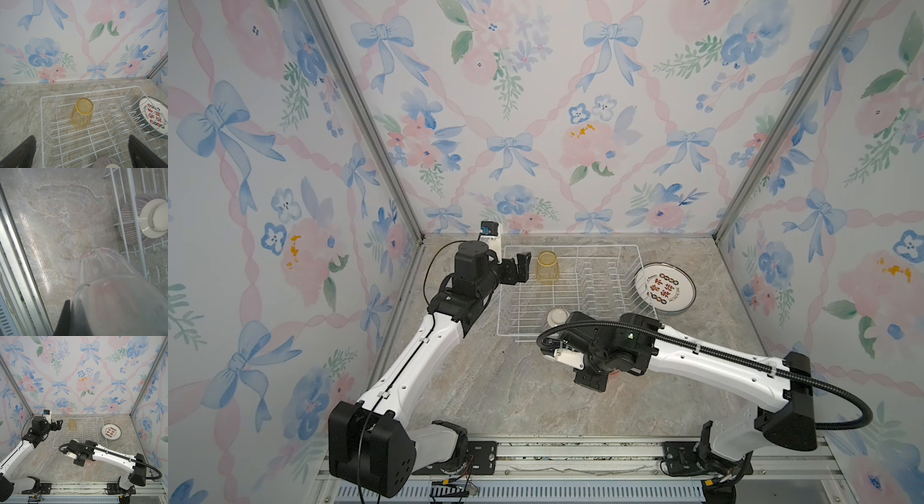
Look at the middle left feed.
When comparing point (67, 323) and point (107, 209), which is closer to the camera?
point (67, 323)

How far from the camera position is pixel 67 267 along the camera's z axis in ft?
0.832

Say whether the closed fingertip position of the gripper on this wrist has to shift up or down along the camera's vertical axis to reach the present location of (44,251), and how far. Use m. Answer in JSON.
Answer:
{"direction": "up", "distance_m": 0.051}

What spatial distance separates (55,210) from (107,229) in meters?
0.142

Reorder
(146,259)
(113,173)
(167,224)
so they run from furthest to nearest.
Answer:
1. (146,259)
2. (113,173)
3. (167,224)

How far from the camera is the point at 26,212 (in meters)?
0.212

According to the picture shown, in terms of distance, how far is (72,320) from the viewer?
0.069m

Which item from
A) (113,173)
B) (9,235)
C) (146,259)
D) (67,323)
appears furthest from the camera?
(146,259)

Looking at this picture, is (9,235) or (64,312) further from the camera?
(9,235)

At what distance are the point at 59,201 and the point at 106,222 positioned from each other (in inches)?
5.18

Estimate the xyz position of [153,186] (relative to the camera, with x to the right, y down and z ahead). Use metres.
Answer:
(0.176, -0.159, 0.266)

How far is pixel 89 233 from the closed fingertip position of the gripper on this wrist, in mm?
187

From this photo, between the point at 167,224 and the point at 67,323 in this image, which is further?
the point at 167,224

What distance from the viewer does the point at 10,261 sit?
0.724ft

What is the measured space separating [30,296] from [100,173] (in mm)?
347

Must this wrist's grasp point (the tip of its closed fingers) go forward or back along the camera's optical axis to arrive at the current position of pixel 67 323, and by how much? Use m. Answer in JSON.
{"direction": "back", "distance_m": 0.029}

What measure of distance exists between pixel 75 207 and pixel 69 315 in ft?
0.727

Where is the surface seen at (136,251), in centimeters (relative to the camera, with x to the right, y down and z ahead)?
(14.6, -0.1, 28.6)

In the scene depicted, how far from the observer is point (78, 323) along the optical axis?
2.55 inches

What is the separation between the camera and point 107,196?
0.246 m

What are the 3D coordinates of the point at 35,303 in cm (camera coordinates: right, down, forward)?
(-13.9, 13.6, 25.4)

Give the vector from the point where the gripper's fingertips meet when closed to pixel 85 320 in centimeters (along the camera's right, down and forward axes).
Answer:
(1.3, -0.5, -2.6)

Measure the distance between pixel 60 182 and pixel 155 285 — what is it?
0.386 meters

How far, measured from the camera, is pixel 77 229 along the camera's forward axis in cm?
24.3

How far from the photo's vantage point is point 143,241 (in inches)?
8.56

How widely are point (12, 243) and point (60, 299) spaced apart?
0.192 meters

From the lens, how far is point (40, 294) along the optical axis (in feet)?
0.817
